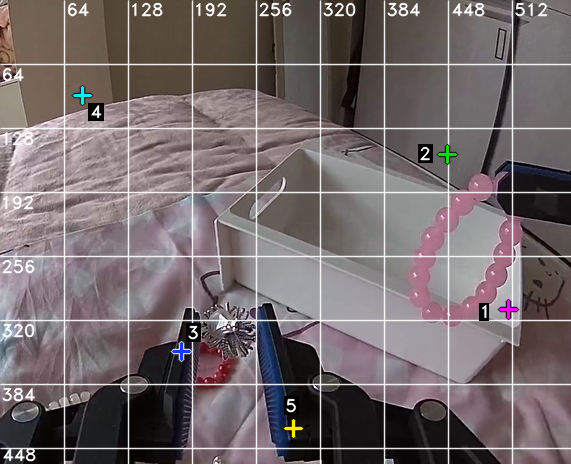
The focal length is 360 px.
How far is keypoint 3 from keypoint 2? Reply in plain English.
It's about 182.8cm.

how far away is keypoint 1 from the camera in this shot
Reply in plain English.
Somewhere near 28.3cm.

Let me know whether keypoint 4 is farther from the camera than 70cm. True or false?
true

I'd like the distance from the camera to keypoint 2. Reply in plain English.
Maybe 164.8cm.

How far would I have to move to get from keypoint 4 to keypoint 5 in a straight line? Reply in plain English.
Just about 149.9cm.

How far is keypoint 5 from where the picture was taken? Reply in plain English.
About 7.2cm.

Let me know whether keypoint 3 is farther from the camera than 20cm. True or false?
false

